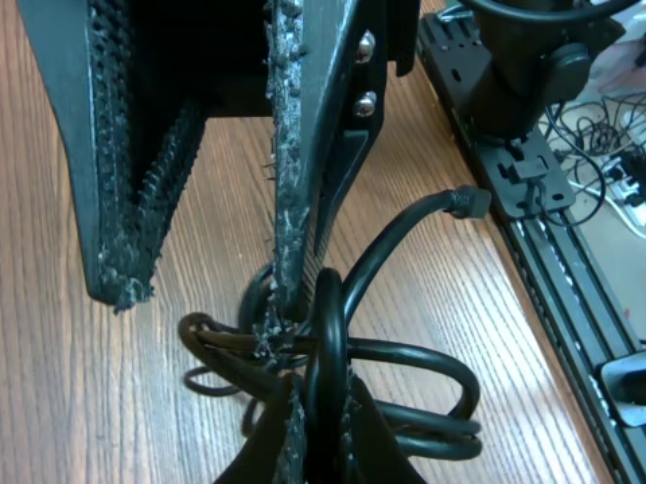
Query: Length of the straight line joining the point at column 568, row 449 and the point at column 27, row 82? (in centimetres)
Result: 56.7 centimetres
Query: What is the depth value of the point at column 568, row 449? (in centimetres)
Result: 32.1 centimetres
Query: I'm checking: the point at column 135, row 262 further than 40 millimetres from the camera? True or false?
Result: true
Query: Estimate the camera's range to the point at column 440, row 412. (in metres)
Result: 0.326 metres
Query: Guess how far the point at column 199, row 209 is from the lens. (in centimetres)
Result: 37.8 centimetres
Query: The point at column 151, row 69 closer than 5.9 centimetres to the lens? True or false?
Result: false
